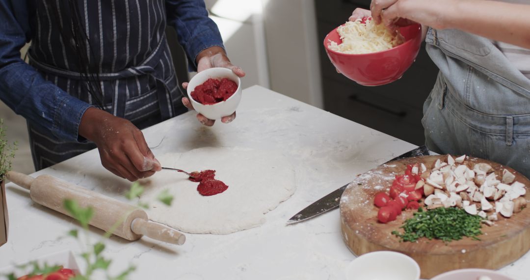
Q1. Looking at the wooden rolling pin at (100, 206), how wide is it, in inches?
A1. 2.5 inches

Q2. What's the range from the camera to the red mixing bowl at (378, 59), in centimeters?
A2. 175.0 centimeters

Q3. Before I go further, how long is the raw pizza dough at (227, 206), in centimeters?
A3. 34.7 centimeters

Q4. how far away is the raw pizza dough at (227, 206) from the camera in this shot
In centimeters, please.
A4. 186.2 centimeters

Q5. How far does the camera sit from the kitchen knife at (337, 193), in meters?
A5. 1.834 meters

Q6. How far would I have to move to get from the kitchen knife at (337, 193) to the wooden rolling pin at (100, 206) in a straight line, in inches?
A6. 20.0 inches

